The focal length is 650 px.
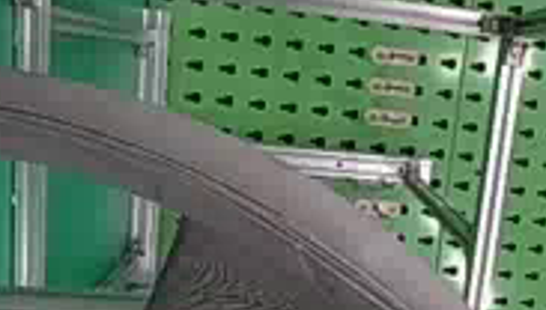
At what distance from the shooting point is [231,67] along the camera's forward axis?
1.044 meters

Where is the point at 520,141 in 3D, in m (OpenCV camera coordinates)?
(0.417, -0.024, 1.036)

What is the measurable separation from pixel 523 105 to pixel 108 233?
0.674m

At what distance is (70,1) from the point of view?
2.368 feet

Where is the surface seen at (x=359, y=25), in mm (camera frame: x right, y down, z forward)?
(140, -206, 1026)

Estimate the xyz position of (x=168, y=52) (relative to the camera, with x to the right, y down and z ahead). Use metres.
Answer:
(-0.153, -0.156, 1.040)

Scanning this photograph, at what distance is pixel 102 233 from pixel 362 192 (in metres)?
0.403

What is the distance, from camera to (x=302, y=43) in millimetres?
1032

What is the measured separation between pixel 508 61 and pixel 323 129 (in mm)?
492

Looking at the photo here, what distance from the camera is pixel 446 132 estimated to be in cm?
104.0

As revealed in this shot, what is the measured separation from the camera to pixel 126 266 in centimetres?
99.2

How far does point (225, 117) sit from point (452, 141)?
370mm

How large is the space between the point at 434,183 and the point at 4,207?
67.4cm

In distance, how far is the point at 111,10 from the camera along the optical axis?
0.871 metres

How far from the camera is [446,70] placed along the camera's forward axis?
1.027 meters

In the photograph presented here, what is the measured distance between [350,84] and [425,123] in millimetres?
138

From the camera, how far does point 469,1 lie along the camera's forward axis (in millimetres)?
1013

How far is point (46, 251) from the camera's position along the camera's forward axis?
69.9 centimetres
